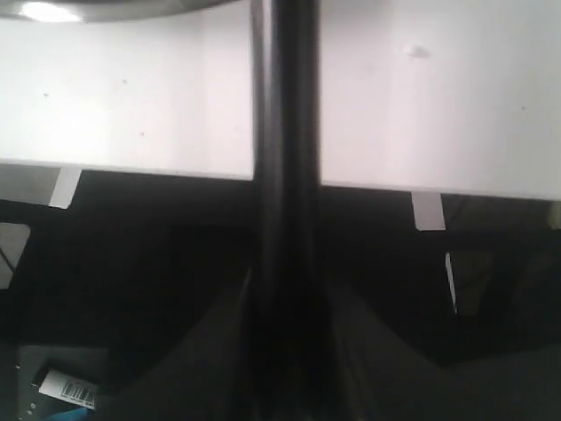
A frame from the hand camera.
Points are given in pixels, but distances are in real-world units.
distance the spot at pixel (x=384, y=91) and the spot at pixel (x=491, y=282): About 25 cm, straight-line.
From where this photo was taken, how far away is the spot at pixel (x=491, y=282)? It's about 32 cm away.
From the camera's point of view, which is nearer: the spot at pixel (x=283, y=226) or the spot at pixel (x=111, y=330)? The spot at pixel (x=283, y=226) sits closer.
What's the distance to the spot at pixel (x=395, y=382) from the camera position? Its depth is about 7 cm.
